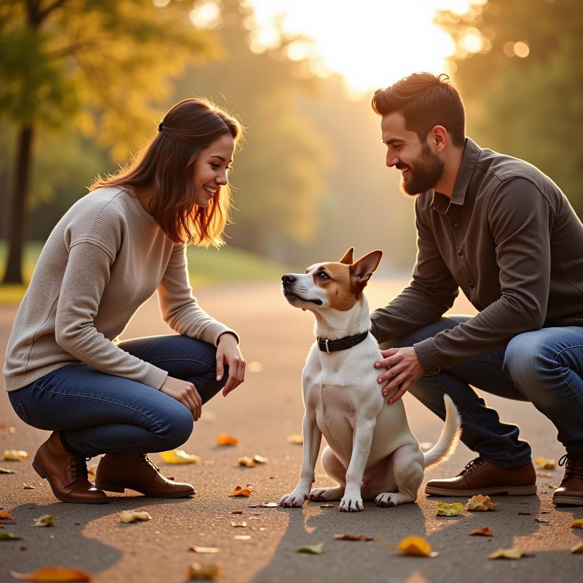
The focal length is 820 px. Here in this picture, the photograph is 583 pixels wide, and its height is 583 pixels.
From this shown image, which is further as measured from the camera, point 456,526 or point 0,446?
point 0,446

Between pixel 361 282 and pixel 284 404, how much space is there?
315 centimetres

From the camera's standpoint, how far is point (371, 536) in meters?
3.01

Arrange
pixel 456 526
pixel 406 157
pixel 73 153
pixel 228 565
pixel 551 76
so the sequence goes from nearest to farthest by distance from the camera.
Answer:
pixel 228 565, pixel 456 526, pixel 406 157, pixel 551 76, pixel 73 153

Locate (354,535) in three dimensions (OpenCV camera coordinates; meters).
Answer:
(0.23, 0.89, 2.97)

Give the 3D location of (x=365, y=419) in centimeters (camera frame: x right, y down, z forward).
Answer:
(33, 57, 361)

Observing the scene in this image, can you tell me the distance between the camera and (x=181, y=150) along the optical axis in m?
3.78

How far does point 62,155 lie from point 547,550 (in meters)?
35.1

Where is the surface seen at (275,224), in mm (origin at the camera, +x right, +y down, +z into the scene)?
(-936, -3893, 47062)

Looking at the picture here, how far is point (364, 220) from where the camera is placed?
236 ft

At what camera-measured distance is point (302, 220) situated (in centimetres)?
4681

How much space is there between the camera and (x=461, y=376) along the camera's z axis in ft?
13.4

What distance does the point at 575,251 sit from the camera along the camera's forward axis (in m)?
3.81

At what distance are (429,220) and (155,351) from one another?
1546mm

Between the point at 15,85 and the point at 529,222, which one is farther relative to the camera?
the point at 15,85

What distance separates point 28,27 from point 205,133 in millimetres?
14085

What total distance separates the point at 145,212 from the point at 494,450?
203 cm

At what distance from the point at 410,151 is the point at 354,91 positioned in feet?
235

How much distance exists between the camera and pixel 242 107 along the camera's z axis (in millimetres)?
42938

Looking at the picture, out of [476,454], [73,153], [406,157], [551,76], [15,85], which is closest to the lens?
[406,157]

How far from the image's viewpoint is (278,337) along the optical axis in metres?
12.3

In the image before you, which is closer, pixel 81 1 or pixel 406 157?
pixel 406 157

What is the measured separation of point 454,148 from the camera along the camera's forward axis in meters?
3.92
